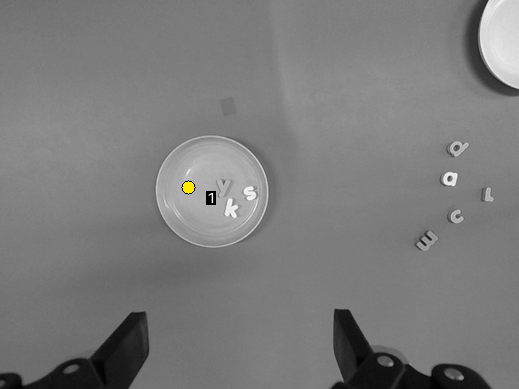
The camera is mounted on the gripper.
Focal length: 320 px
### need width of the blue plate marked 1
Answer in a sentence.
I'd put it at 19.7 cm.

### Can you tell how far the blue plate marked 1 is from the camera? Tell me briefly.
56.7 cm, roughly.

